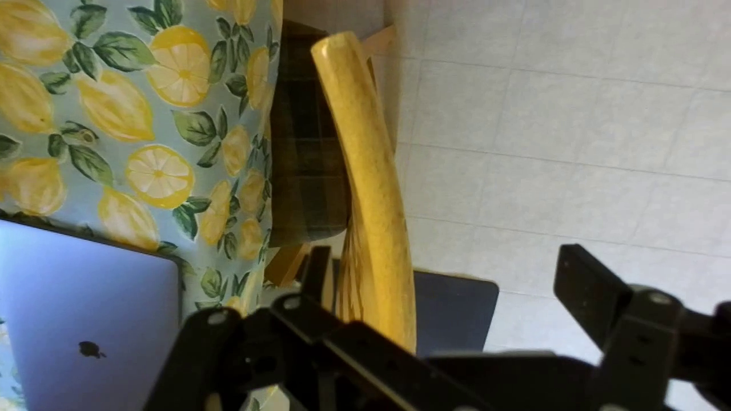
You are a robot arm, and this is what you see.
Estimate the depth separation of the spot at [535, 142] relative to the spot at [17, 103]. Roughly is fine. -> 779 mm
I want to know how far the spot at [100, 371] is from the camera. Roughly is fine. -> 596 mm
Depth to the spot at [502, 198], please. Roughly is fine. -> 1336 mm
